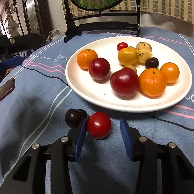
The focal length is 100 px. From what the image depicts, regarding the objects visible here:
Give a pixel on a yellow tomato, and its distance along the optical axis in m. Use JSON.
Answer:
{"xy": [127, 56], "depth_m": 0.174}

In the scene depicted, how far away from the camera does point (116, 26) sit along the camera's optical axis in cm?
35.1

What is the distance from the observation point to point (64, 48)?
0.351 metres

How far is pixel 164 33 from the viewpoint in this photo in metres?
0.325

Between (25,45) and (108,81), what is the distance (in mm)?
142

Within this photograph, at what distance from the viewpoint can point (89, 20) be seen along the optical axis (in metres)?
0.947

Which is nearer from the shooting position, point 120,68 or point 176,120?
point 176,120

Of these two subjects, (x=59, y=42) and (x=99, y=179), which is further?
(x=59, y=42)

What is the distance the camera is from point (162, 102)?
4.55 inches

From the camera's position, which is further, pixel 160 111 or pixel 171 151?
pixel 160 111

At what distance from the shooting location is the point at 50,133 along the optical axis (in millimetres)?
137

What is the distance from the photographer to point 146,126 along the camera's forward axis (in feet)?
0.385

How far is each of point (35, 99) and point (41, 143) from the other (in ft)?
0.338

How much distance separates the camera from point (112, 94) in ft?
0.508

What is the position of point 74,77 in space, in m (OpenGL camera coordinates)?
(-0.041, 0.036, -0.178)

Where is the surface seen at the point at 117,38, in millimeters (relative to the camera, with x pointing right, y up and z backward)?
(59, 172, -255)

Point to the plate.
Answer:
[89, 92]

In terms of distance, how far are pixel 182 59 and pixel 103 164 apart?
245 millimetres

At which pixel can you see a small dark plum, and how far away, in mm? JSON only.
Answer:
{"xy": [151, 63], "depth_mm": 160}

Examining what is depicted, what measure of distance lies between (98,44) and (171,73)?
203 mm

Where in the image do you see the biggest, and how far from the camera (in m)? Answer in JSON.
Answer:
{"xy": [153, 82], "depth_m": 0.120}
